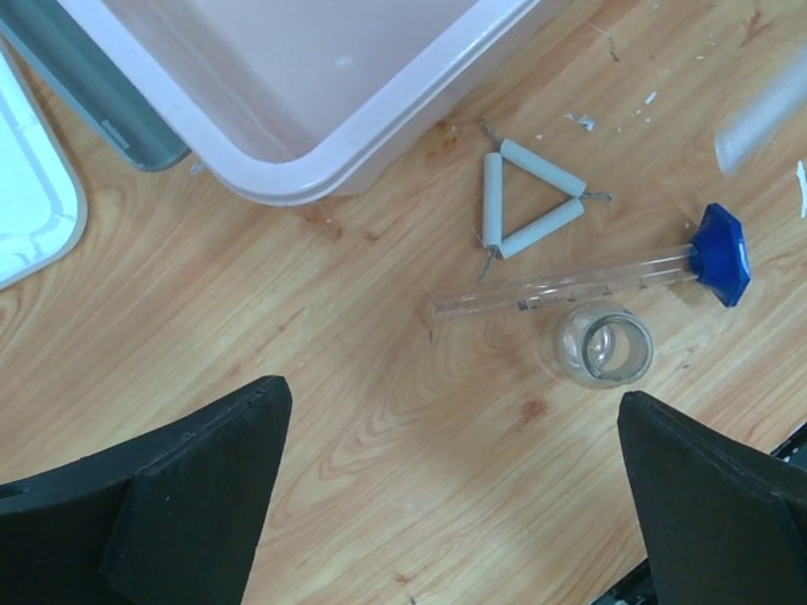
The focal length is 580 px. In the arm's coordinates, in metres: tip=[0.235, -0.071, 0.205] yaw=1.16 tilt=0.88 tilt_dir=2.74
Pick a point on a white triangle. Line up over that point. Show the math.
White triangle: at (528, 200)
Going straight down, the gripper lands at: (460, 359)
Gap right in the picture ≈ 0.038 m
Gap up in the picture ≈ 0.095 m
Picture right, in the arm's axes = (cos(yaw), sin(yaw)) = (cos(1.16), sin(1.16)) = (0.399, 0.917)
Picture up, in the arm's axes = (-sin(yaw), cos(yaw)) = (-0.917, 0.399)
Move = gap right × picture right + gap up × picture up = 0.038 × (0.399, 0.917) + 0.095 × (-0.917, 0.399) = (-0.072, 0.073) m
Goal = tip + move = (0.235, -0.071) + (-0.072, 0.073) = (0.163, 0.002) m
Length of the move = √((-0.072)² + 0.073²) = 0.103 m
Lined up already (within 0.02 m)? 0.103 ≥ 0.02, so no
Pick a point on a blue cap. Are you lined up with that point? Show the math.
Blue cap: at (719, 255)
Going straight down, the gripper lands at: (460, 359)
Gap right in the picture ≈ 0.137 m
Gap up in the picture ≈ 0.060 m
Picture right, in the arm's axes = (cos(yaw), sin(yaw)) = (cos(1.16), sin(1.16)) = (0.399, 0.917)
Picture up, in the arm's axes = (-sin(yaw), cos(yaw)) = (-0.917, 0.399)
Move = gap right × picture right + gap up × picture up = 0.137 × (0.399, 0.917) + 0.060 × (-0.917, 0.399) = (0.000, 0.150) m
Goal = tip + move = (0.235, -0.071) + (0.000, 0.150) = (0.235, 0.079) m
Length of the move = √(0.000² + 0.150²) = 0.150 m
Lined up (within 0.02 m)? 0.150 ≥ 0.02, so no
